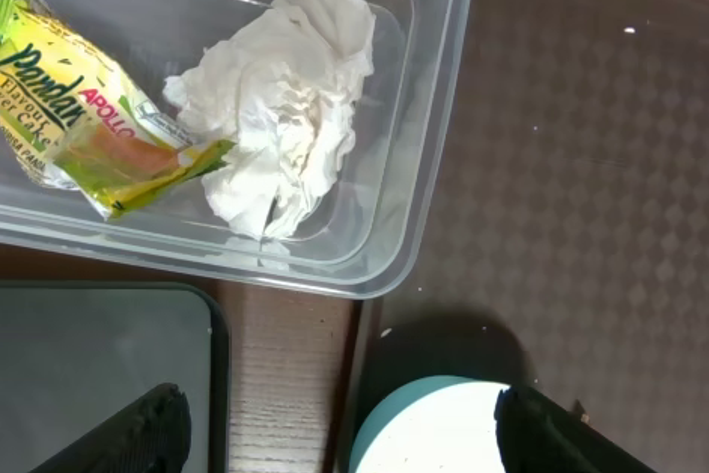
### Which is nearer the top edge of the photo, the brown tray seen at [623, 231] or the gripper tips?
The brown tray seen at [623, 231].

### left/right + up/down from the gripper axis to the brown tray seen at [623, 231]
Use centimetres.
17.3 cm to the right and 5.5 cm down.

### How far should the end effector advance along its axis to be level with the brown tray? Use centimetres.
19.8 cm.

